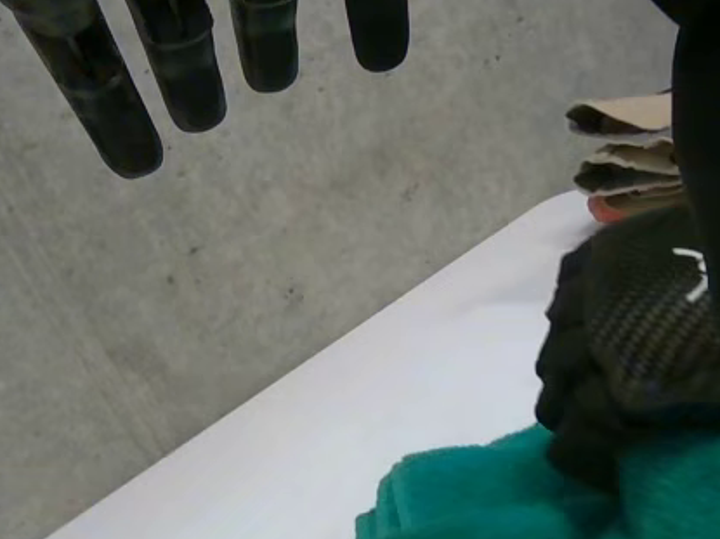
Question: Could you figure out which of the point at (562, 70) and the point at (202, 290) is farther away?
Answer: The point at (562, 70).

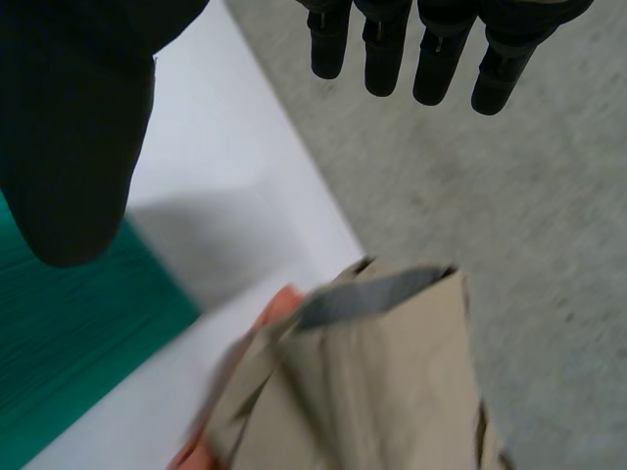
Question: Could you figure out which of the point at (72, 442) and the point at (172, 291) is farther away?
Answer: The point at (172, 291).

